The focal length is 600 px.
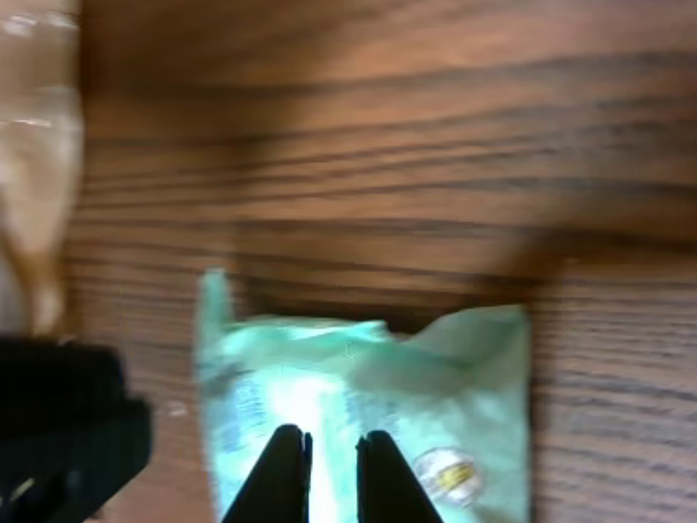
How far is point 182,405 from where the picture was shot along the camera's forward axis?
0.18 meters

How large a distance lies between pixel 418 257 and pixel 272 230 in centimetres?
3.8

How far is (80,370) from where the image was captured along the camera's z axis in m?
0.11

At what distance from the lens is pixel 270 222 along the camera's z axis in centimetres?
14.7

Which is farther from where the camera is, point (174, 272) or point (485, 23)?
point (174, 272)

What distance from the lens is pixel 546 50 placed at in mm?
107

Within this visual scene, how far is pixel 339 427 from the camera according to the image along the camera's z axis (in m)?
0.12

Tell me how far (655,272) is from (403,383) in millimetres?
50

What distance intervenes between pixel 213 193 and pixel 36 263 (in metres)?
0.07

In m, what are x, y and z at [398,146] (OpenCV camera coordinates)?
(0.011, -0.024, 0.126)

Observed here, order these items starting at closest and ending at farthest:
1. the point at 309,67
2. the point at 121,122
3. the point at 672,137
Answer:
1. the point at 672,137
2. the point at 309,67
3. the point at 121,122

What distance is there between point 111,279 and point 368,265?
8.9 cm

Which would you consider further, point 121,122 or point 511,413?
point 121,122

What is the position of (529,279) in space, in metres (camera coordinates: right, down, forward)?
(0.036, 0.004, 0.121)

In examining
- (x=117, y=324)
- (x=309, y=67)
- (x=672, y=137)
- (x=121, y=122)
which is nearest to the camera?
(x=672, y=137)

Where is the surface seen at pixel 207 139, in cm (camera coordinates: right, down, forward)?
(-3.5, -3.1, 15.0)

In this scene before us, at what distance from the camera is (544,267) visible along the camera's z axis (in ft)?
0.39

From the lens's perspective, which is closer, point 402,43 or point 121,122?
point 402,43

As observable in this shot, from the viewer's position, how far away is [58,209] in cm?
18.0

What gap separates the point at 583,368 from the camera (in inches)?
4.74

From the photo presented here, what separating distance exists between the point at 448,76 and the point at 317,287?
5.9 cm

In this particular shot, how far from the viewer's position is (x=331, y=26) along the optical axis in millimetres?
126

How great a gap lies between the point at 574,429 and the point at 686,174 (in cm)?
5.6
